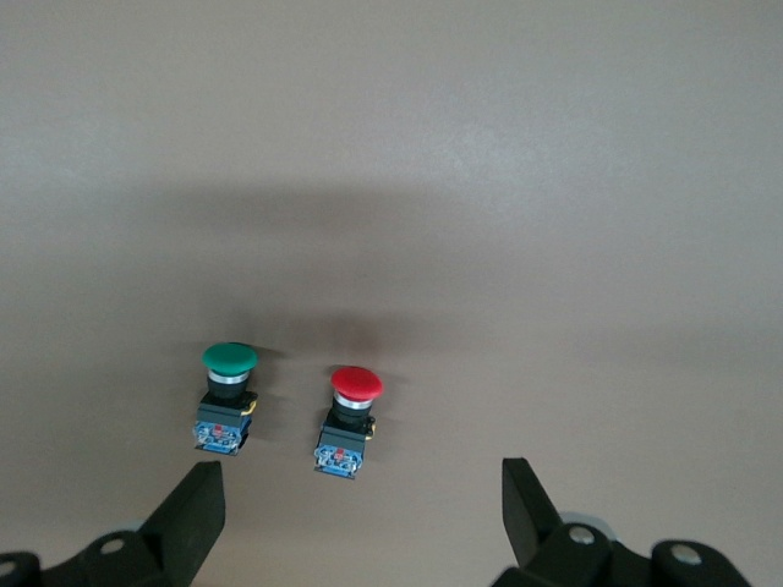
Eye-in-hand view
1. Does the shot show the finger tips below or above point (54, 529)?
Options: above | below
above
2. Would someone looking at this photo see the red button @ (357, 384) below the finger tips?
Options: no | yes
no
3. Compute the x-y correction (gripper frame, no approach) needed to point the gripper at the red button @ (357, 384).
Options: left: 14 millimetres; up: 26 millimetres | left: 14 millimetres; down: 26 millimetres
left: 14 millimetres; down: 26 millimetres
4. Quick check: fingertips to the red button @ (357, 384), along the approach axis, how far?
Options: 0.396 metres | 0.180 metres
0.180 metres
